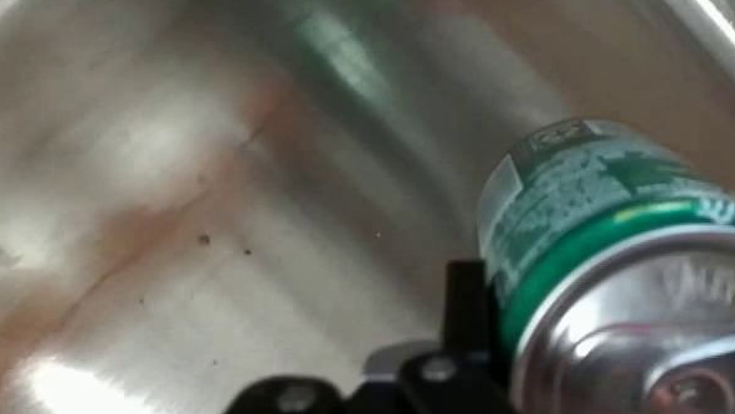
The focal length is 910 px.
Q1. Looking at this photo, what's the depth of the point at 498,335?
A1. 141 millimetres

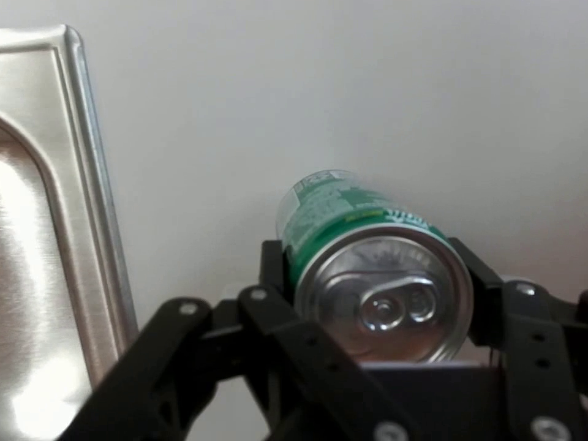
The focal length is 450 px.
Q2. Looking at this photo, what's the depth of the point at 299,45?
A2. 241 millimetres

